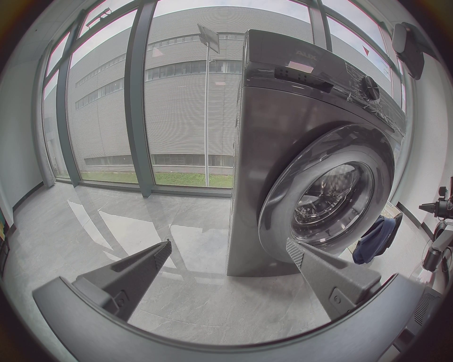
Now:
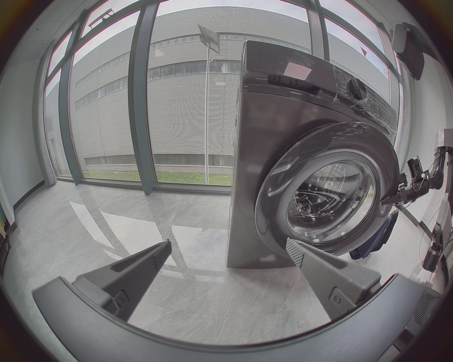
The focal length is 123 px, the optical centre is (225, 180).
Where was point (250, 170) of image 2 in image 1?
[252, 176]
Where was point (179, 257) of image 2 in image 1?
[179, 262]
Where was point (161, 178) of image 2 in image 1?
[161, 179]
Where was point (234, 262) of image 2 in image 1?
[235, 270]
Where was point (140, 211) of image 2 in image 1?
[138, 214]
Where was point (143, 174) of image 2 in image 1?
[141, 177]
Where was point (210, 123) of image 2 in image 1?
[210, 123]
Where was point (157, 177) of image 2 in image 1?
[155, 179]
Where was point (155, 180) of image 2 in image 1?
[153, 182]
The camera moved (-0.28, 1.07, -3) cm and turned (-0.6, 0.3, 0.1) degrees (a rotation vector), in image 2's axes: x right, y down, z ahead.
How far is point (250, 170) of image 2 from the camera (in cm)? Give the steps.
Match in image 1: (252, 176)
Lens distortion: small
With the camera's turn undone = (252, 176) rotated by (0.6, -0.3, -0.1) degrees = (251, 175)
Shift in y = 175 - 170 = 5 px, too small to triangulate
Depth by eye ≈ 29.3 cm
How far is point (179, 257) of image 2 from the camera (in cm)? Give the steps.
Match in image 1: (179, 262)
Lens distortion: too large to triangulate
Depth by eye ≈ 58.2 cm
